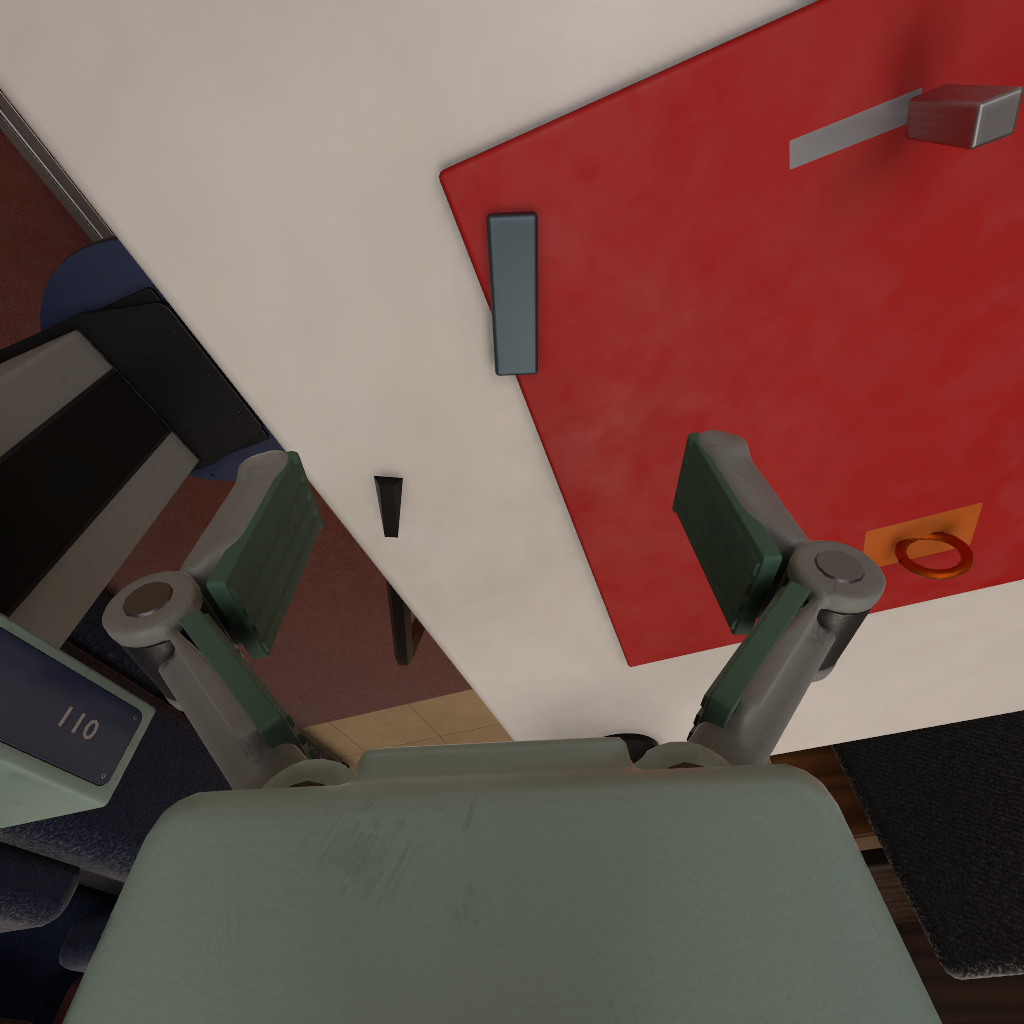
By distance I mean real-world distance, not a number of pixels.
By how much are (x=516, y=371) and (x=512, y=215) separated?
0.313 feet

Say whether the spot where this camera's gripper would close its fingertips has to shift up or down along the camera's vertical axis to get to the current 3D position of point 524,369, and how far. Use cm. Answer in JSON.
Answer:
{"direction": "up", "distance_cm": 9.0}

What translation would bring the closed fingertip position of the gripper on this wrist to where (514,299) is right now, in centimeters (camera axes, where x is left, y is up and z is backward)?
(-0.6, 12.5, -19.0)

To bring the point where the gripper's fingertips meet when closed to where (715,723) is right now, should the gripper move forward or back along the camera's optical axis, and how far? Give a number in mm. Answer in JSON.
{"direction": "back", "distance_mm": 59}

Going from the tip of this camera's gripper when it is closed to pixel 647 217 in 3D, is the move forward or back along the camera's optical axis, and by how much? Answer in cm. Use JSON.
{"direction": "forward", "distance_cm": 16.8}

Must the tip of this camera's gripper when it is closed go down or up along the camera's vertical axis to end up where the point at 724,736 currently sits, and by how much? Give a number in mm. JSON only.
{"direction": "down", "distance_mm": 42}

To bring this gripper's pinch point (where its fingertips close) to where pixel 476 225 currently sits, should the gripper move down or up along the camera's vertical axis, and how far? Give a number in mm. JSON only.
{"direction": "up", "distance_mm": 160}

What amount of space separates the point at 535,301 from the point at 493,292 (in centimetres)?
2.7

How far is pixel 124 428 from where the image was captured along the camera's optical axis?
0.827 m

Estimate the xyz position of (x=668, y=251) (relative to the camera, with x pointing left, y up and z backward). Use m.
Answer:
(-0.096, 0.160, -0.317)

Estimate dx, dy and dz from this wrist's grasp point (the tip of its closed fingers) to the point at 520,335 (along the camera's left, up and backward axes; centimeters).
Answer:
(-1.0, 10.8, -20.6)

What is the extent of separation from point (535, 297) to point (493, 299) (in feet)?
0.087

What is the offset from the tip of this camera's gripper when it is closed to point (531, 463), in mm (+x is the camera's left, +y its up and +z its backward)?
(-20, 31, -290)

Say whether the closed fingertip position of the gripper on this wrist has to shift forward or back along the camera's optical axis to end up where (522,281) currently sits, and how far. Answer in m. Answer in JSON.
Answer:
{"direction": "forward", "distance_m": 0.183}

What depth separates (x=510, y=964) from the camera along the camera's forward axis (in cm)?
4.2

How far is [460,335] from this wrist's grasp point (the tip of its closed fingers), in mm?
248

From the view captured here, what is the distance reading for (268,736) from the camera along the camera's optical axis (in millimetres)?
75

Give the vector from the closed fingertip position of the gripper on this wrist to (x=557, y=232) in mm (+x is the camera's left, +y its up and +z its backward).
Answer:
(-31, 158, -172)

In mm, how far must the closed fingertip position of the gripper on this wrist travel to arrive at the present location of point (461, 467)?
294

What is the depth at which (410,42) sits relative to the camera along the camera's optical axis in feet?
0.844
